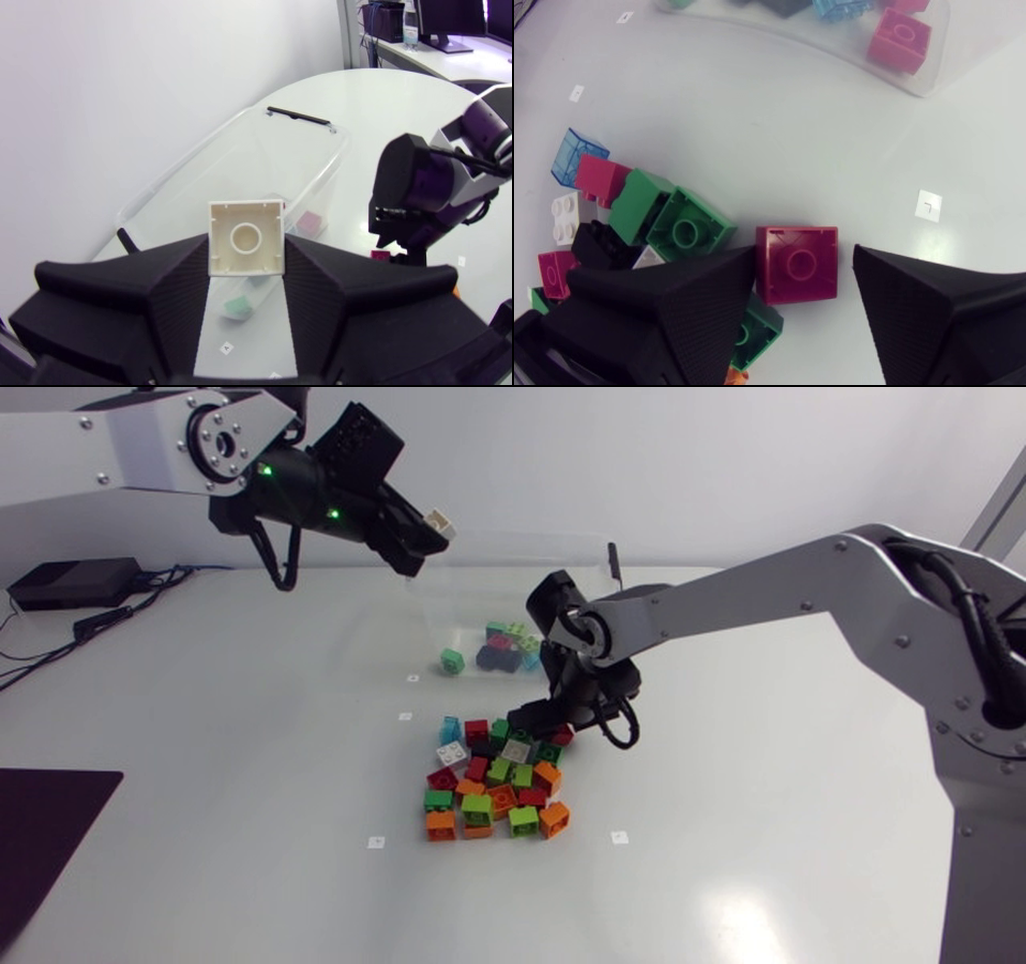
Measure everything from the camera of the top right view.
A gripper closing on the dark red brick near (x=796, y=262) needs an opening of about 3.6 centimetres.
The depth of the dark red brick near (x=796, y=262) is 10.8 centimetres.
